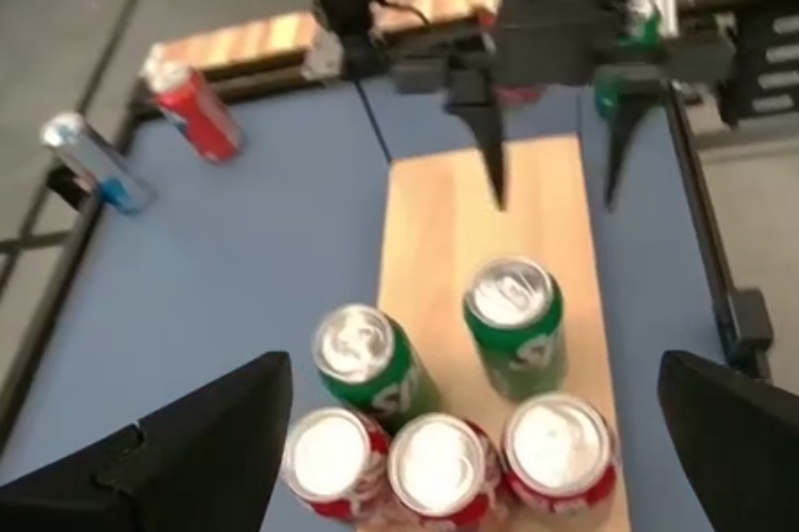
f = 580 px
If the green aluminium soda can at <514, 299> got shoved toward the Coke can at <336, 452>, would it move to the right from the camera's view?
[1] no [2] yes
1
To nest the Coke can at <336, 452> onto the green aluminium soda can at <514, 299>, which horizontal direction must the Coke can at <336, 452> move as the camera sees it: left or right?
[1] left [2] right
2
